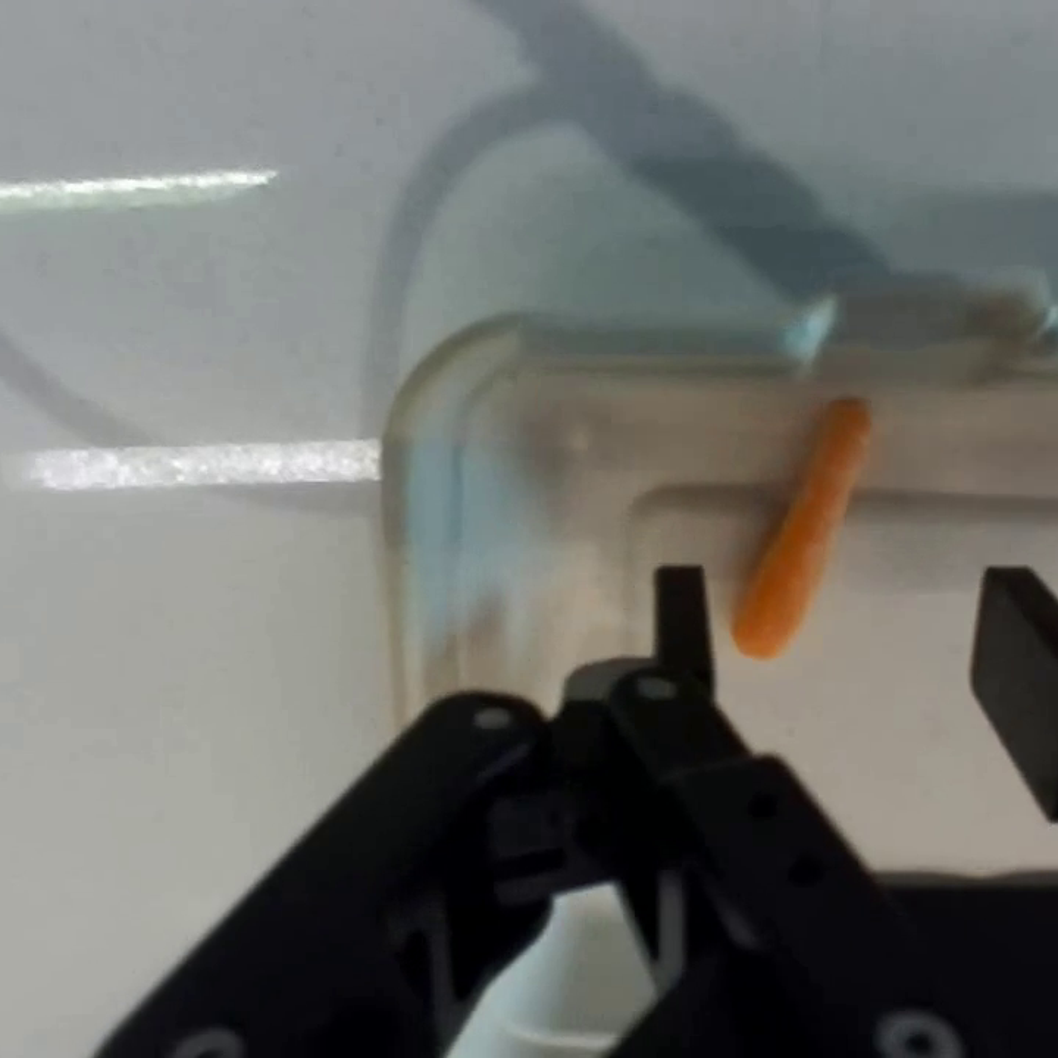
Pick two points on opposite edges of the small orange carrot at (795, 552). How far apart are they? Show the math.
Physical size ~ 4.7 cm
Endpoints: (750, 658), (862, 399)
Size in the image = sqrt((862 - 750)**2 + (658 - 399)**2) = 282 px
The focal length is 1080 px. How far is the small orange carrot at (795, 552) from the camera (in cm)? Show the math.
Distance = focal length * physical size / size in the image = 1080 * 4.7 / 282 = 18.0 cm
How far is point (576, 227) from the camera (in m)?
0.165
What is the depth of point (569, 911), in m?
0.215
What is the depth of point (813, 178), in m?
0.161
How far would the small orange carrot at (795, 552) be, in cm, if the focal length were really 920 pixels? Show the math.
Distance = focal length * physical size / size in the image = 920 * 4.7 / 282 = 15.3 cm
